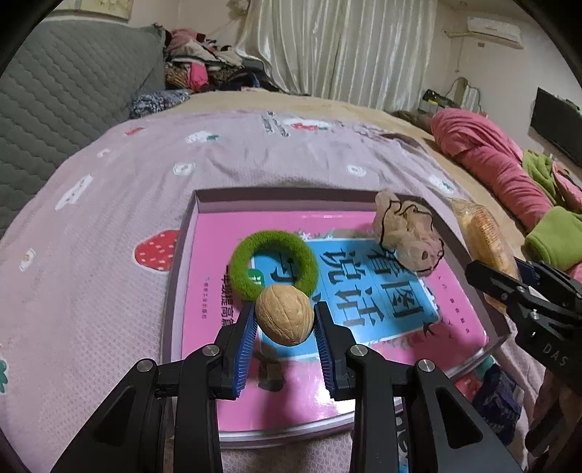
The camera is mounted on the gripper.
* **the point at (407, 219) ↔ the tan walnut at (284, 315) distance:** 7.1 inches
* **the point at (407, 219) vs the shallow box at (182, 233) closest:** the shallow box at (182, 233)
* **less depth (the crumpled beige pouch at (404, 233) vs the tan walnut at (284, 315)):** the tan walnut
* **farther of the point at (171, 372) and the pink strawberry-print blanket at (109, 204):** the pink strawberry-print blanket at (109, 204)
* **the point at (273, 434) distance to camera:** 4.1 inches
